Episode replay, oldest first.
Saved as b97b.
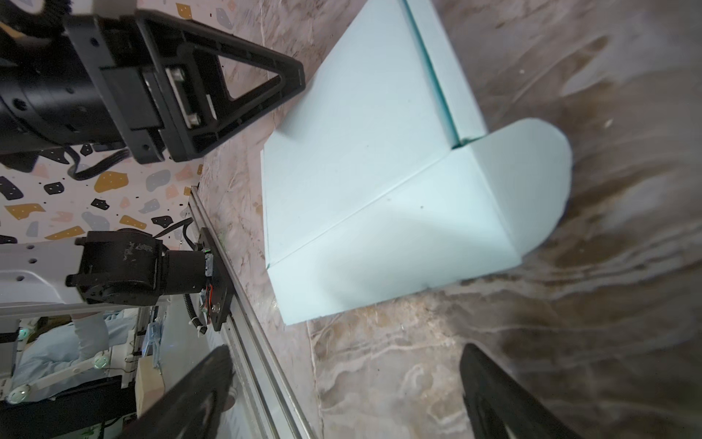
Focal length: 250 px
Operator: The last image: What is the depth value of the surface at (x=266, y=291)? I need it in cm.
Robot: ~26.6 centimeters
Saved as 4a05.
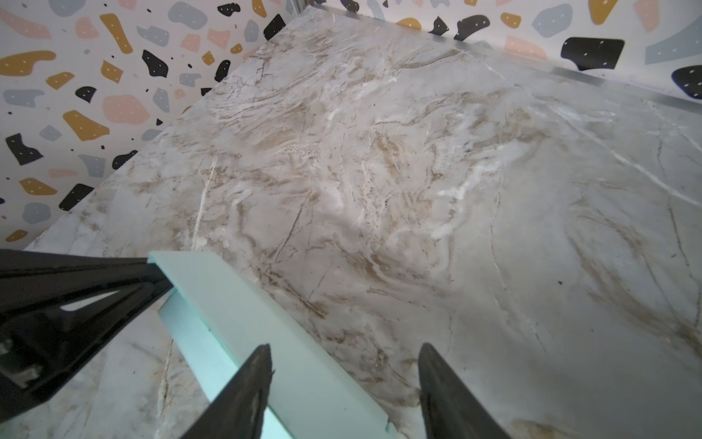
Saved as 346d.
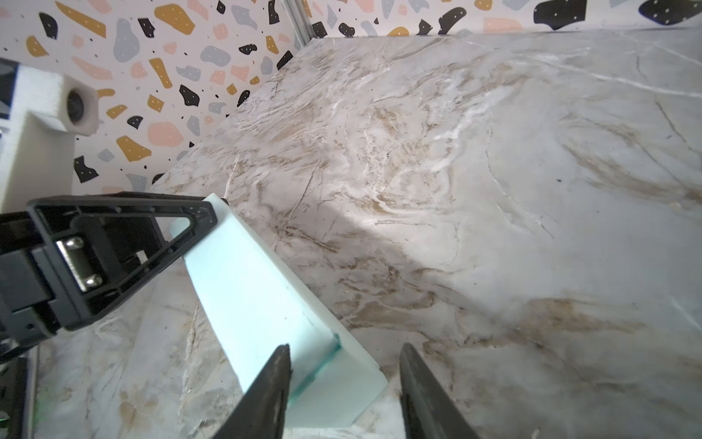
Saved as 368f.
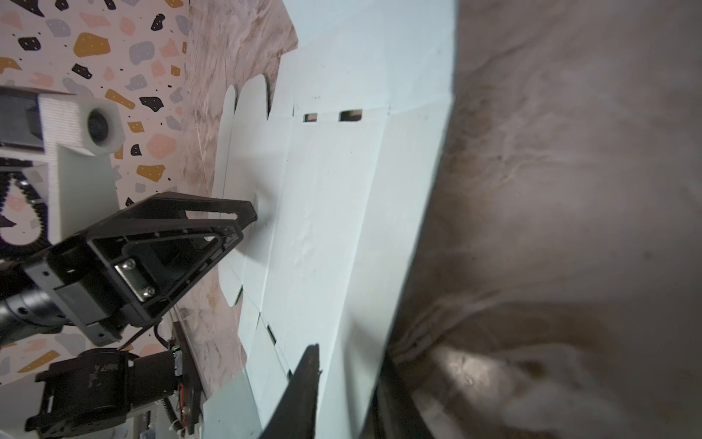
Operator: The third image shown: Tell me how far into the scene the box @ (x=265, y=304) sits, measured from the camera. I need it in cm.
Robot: ~11.9 centimeters
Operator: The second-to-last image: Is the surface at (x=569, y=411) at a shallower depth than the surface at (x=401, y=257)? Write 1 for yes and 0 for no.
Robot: 1
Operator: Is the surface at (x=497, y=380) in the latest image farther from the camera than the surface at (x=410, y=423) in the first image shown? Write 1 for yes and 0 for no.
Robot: 0
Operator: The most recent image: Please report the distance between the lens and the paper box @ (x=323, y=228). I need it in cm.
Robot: ~12.9 centimeters
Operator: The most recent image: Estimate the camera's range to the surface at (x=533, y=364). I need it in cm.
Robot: ~7.0 centimeters
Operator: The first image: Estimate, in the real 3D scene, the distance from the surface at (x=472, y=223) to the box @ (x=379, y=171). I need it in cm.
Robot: ~4.4 centimeters
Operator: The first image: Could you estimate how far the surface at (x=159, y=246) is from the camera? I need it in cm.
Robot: ~36.3 centimeters
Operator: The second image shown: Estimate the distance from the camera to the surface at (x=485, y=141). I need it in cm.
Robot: ~27.6 centimeters
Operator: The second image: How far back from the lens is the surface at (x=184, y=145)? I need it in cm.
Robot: ~40.4 centimeters
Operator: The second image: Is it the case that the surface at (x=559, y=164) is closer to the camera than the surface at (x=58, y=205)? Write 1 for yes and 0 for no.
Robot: 1
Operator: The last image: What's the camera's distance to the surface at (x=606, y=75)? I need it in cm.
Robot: ~6.2 centimeters
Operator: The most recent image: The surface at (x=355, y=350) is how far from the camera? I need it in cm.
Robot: ~11.1 centimeters
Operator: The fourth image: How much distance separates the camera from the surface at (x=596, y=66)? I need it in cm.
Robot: ~6.3 centimeters
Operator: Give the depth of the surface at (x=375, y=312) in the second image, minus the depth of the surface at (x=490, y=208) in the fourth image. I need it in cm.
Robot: 14.5 centimeters
